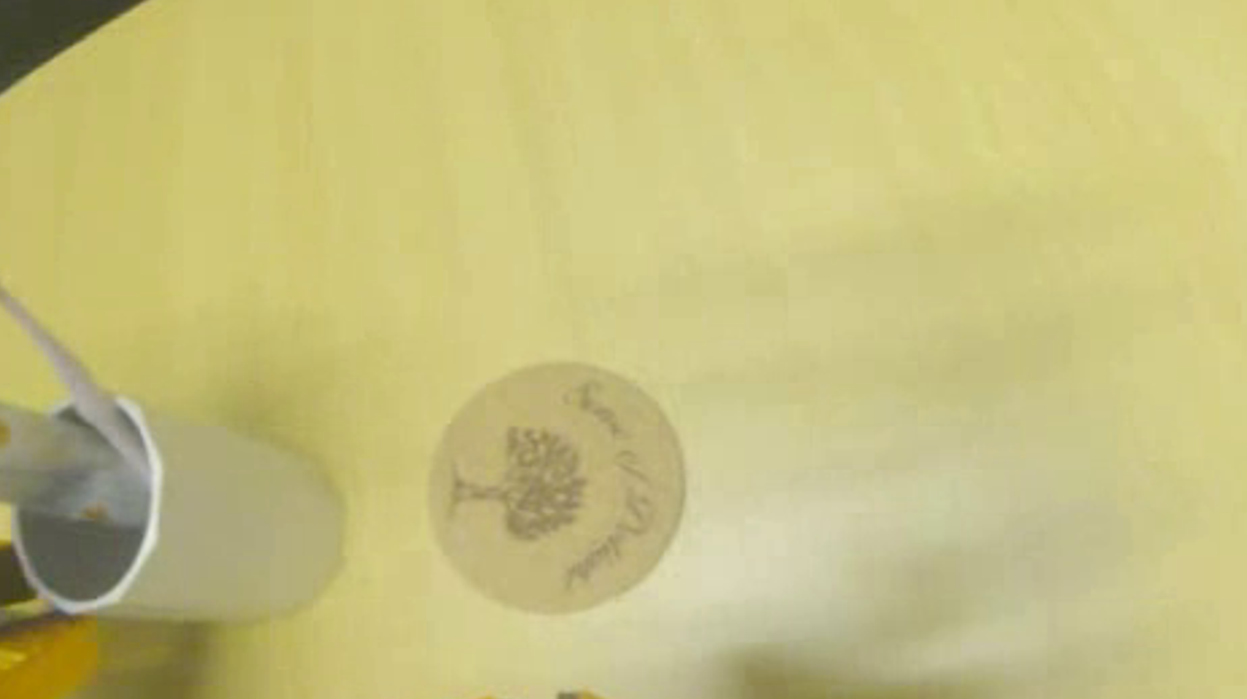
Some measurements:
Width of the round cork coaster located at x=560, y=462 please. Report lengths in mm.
94 mm.
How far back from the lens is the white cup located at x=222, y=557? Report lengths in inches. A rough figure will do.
11 in.
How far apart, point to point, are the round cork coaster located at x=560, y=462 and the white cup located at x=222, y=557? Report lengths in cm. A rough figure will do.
12 cm.
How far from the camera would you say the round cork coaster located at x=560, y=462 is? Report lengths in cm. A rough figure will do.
32 cm.
